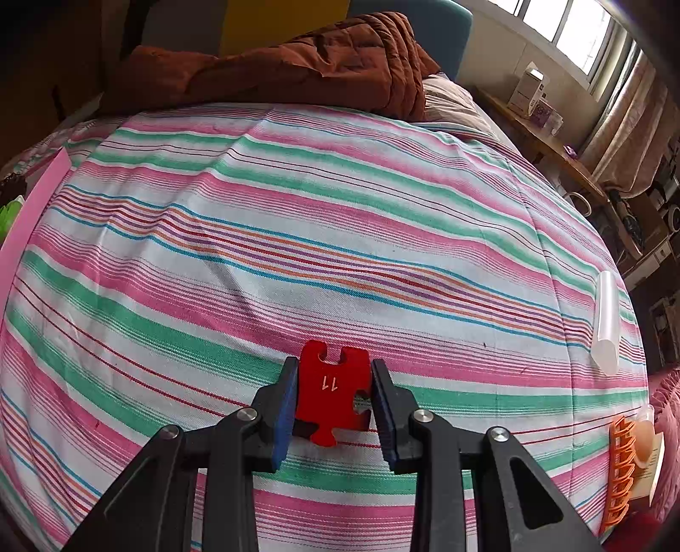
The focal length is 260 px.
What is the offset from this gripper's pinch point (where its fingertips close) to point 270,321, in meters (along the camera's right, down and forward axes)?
(-0.034, -0.024, 0.001)

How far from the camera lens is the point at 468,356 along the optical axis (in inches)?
5.49

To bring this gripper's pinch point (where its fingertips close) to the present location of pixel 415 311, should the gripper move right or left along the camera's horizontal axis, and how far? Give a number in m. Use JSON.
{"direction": "right", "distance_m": 0.047}

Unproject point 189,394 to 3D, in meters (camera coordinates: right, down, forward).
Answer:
(-0.068, 0.046, 0.103)

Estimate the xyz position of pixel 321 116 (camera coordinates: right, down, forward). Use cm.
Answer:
(-1.5, -20.8, 25.0)

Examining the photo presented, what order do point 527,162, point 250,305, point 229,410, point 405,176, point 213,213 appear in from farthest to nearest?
point 527,162 → point 405,176 → point 213,213 → point 250,305 → point 229,410

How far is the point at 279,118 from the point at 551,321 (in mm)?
336

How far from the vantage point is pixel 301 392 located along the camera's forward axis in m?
0.106

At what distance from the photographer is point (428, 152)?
0.816 feet

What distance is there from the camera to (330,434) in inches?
3.96

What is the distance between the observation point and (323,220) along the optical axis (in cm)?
17.0

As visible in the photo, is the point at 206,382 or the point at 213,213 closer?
the point at 206,382

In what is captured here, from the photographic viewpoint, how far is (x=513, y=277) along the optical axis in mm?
182

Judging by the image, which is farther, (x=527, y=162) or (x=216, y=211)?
(x=527, y=162)

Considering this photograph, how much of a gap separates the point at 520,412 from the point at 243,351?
0.172 m

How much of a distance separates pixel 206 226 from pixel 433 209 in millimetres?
175

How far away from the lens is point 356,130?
243 mm

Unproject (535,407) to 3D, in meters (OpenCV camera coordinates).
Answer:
(0.138, 0.076, 0.128)

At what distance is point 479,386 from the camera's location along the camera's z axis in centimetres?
13.1

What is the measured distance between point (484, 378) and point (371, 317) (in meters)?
0.081

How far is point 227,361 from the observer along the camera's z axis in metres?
0.115

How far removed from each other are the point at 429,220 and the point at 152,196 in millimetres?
219

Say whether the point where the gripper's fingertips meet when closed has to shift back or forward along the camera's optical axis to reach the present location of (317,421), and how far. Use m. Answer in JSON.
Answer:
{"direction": "back", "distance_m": 0.027}

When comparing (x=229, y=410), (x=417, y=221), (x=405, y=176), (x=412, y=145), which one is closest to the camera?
(x=229, y=410)

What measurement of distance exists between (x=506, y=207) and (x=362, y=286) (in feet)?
0.703

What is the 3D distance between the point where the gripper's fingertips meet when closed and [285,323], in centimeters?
3.4
